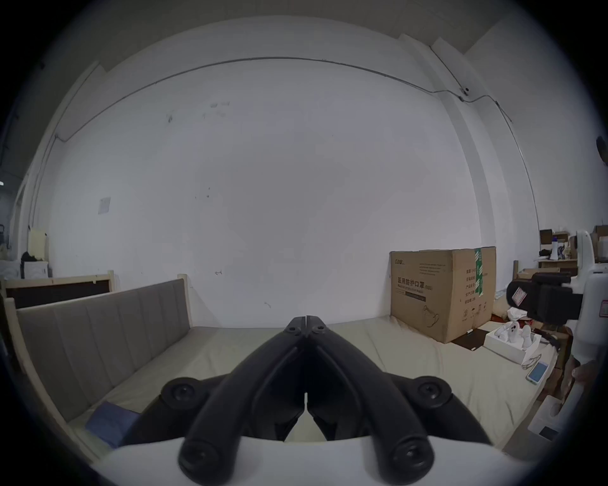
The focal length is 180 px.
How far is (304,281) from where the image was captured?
1.20 meters

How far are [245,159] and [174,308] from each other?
3.721ft

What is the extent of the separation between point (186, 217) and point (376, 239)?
1426 mm

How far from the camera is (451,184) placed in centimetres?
140.2

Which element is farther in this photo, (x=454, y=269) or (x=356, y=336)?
(x=356, y=336)

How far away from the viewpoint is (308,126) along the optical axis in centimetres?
127.5

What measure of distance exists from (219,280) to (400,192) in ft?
5.05

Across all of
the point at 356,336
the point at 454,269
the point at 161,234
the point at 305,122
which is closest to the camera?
the point at 454,269

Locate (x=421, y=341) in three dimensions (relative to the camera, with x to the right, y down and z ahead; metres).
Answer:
(0.628, 0.527, 0.745)

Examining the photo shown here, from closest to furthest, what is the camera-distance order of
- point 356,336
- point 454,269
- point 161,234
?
point 454,269
point 356,336
point 161,234

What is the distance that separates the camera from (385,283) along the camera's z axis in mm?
1269

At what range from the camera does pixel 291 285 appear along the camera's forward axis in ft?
3.90

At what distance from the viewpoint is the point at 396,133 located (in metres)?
1.36

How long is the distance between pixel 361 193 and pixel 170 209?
146.3 centimetres

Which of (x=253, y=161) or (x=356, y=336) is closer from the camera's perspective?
(x=356, y=336)

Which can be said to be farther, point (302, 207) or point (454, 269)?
point (302, 207)

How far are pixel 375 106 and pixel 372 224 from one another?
1.25 meters

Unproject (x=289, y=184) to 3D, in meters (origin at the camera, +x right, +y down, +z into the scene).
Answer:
(-0.102, -0.419, 1.227)

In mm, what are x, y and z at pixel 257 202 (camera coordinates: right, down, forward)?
(-320, -285, 1196)

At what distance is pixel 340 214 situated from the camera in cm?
125.4

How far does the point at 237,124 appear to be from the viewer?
3.994ft

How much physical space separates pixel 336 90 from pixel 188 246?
1920mm

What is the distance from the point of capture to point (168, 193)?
44.37 inches
